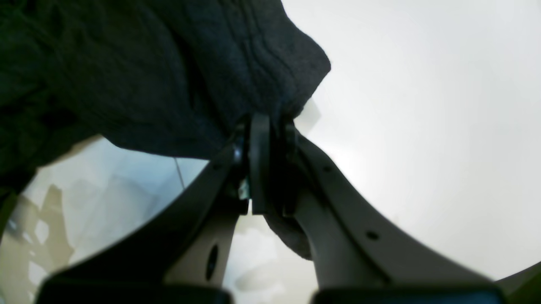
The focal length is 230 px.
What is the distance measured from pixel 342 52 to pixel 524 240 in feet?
0.95

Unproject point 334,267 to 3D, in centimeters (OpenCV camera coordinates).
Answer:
(1.8, 3.4, 6.8)

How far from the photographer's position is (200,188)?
0.07 metres

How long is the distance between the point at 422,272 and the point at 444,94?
249 mm

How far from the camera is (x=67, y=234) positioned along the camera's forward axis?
253 millimetres

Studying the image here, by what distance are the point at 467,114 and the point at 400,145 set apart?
7.2 centimetres

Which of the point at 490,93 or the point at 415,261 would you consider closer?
the point at 415,261

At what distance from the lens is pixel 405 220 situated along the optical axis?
9.97 inches

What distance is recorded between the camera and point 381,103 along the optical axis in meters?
0.23

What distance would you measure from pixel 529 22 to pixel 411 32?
113mm

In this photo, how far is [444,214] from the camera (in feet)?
0.83

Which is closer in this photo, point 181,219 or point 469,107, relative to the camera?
point 181,219

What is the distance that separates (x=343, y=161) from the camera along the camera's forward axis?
0.809 ft

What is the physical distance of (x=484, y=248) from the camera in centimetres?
25.6

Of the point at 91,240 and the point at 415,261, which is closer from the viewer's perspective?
the point at 415,261

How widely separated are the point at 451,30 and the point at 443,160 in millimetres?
128

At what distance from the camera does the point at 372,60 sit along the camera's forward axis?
228 mm

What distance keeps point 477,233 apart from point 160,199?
347mm

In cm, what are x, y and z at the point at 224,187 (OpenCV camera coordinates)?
(-1.5, 1.1, 7.6)

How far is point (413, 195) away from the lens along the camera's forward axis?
25.0 centimetres

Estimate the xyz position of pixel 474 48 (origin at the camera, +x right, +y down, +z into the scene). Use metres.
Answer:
(0.198, -0.101, 0.222)
